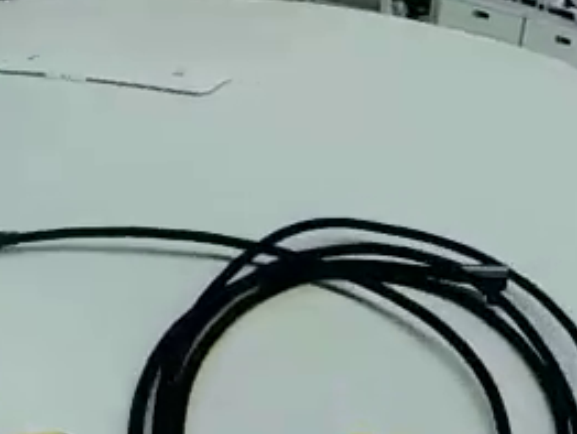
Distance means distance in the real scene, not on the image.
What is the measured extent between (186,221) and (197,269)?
3.6 centimetres

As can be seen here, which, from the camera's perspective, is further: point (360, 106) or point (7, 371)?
point (360, 106)

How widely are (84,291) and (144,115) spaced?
18.9 centimetres

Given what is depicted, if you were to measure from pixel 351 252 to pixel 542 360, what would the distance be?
0.306ft

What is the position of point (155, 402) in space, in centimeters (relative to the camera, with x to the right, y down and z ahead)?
(-3.9, 5.6, 12.9)

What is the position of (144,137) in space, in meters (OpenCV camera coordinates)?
(-0.093, -0.053, 0.293)

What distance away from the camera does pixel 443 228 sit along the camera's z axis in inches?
9.27

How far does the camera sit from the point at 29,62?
45.3cm

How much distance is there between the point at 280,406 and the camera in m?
0.140

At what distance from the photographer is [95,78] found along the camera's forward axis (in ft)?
1.304

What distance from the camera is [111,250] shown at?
194 millimetres

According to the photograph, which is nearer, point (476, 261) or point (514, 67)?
point (476, 261)

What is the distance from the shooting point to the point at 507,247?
22.7cm

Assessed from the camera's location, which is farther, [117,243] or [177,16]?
[177,16]

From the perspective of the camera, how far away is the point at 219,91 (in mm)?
379

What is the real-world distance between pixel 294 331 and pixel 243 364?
2.4 centimetres

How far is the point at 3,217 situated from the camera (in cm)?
20.7

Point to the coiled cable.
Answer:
(355, 344)
